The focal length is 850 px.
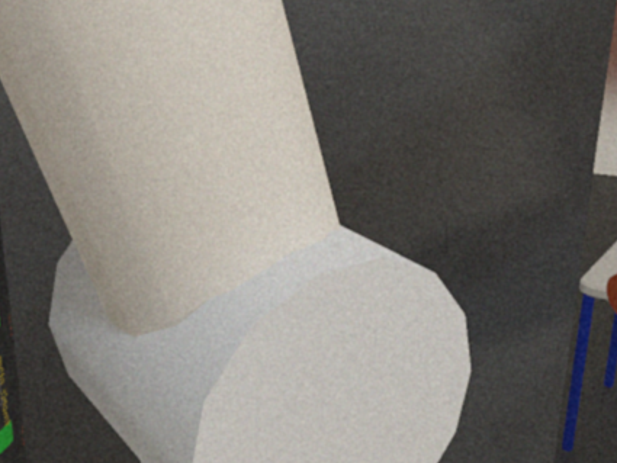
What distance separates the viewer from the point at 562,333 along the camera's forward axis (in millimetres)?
687

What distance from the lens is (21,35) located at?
219 millimetres

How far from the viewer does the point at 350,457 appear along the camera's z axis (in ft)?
0.895

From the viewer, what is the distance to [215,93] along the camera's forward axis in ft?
0.744

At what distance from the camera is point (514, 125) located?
64.3cm

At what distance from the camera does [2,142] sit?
30.72 inches

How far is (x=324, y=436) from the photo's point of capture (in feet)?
0.864

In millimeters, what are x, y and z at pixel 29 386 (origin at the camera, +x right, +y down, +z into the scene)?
(-271, 152, 864)

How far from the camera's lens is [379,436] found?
27.8cm

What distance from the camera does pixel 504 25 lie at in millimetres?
622
